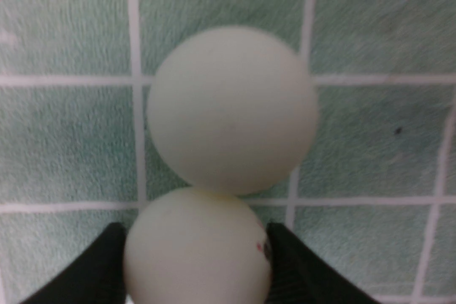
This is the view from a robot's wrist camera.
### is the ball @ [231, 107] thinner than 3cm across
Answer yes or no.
No

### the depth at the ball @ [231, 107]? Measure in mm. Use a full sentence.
Relative to the camera, the ball @ [231, 107] sits at a depth of 90mm.

